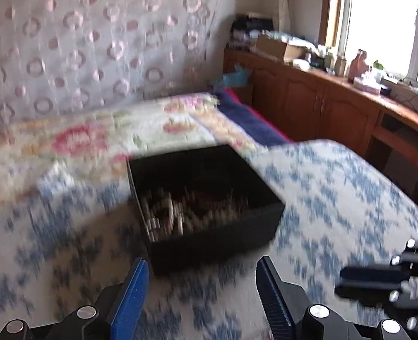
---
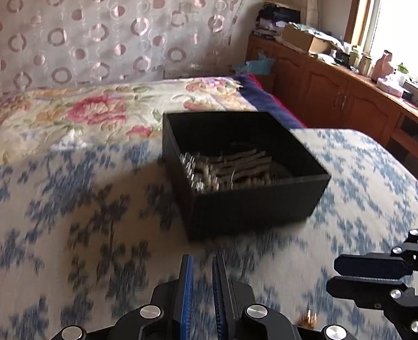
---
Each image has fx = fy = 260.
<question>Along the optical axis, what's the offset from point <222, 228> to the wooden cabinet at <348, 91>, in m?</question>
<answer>around 1.11 m</answer>
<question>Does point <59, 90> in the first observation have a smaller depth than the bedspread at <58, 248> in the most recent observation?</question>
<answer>no</answer>
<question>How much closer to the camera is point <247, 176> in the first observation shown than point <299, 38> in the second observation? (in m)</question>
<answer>1.32 m</answer>
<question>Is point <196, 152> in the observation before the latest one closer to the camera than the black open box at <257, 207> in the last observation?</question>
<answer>no</answer>
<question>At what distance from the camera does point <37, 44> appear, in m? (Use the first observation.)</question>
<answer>around 1.39 m</answer>
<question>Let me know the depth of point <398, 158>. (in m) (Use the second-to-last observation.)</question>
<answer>around 1.35 m</answer>
